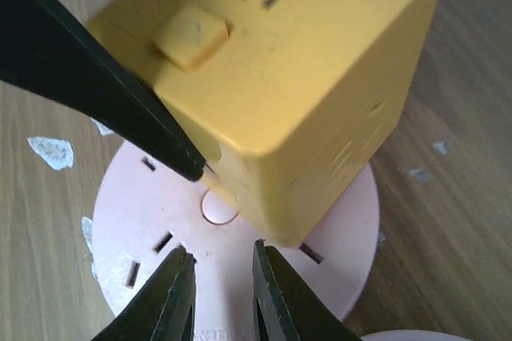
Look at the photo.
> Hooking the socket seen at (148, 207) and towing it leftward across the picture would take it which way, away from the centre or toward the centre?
away from the centre
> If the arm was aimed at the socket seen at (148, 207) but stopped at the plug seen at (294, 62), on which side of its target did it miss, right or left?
right
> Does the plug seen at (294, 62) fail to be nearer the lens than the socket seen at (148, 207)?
no
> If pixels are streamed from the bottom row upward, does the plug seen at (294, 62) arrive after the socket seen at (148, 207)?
yes
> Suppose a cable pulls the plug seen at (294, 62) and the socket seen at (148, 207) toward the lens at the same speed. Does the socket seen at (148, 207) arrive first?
no
